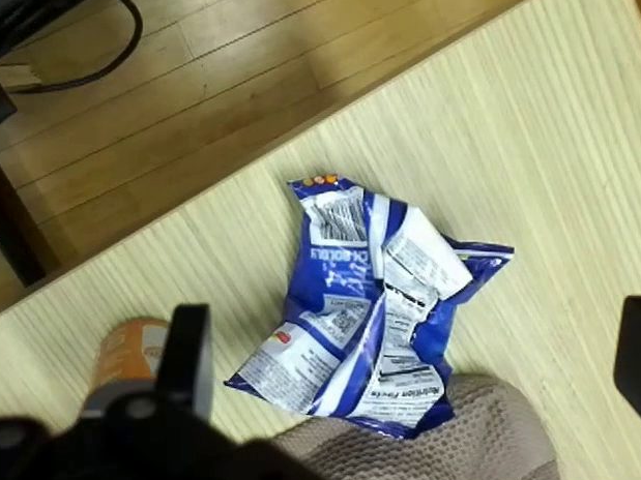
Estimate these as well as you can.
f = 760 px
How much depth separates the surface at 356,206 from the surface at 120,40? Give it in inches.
26.4
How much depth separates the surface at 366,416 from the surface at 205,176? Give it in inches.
29.3
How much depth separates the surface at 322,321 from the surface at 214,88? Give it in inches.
28.1
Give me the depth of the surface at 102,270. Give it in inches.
16.1
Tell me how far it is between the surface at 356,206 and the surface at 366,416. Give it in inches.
4.3
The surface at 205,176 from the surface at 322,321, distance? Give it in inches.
30.5
